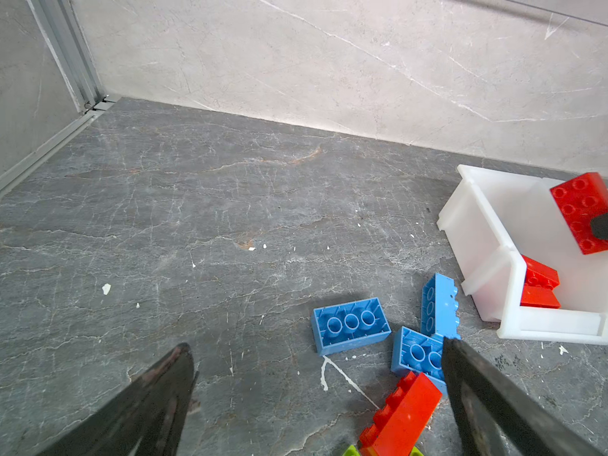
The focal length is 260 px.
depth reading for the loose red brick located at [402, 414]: 0.18 m
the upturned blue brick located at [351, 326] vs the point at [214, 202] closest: The upturned blue brick located at [351, 326]
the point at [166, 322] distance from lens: 0.23 m
